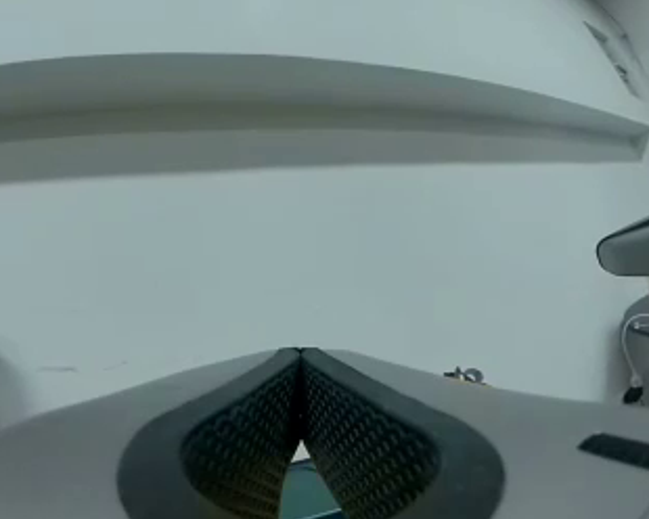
Estimate depth: point (233, 208). [millimetres] Number only.
=> 574
Which sits further from the lens, point (367, 306) or point (568, 208)?
=> point (568, 208)
What distance separates point (553, 371) from the camera? [millimetres] Number only.
=> 801
Along the optical axis, what's the offset from point (63, 53) to point (589, 141)? [millimetres] Number only.
=> 813
